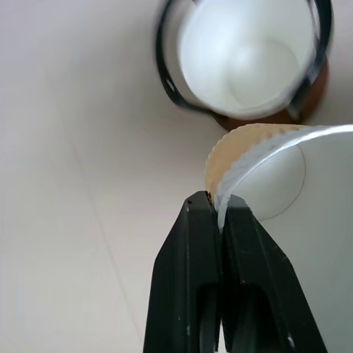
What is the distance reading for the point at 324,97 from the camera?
0.238 m

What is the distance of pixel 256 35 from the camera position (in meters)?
0.217

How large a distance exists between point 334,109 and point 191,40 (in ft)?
0.447

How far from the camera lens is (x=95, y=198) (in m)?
0.337

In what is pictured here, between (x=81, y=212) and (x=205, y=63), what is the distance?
0.233m

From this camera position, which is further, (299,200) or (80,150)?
(80,150)

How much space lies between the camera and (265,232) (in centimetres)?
6.9

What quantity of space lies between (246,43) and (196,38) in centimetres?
5.7

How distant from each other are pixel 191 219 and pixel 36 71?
34.1cm

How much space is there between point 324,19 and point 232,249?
130 mm

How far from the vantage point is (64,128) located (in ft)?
1.098

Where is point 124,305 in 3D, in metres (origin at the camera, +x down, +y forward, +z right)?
(0.155, 0.346, -0.062)

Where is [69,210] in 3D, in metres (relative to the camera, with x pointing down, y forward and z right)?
(0.041, 0.352, -0.130)

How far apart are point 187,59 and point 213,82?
0.033 metres

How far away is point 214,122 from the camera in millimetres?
269

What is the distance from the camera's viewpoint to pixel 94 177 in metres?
0.332

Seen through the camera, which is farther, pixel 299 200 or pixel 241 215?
pixel 299 200

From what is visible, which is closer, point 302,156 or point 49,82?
point 302,156

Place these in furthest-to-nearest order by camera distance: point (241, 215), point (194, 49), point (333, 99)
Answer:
point (333, 99), point (194, 49), point (241, 215)

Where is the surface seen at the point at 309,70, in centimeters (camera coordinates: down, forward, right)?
(-5.3, 14.2, 6.6)

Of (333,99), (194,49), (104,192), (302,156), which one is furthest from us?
(104,192)

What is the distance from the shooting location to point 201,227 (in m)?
0.069

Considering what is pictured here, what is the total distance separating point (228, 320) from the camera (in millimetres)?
65
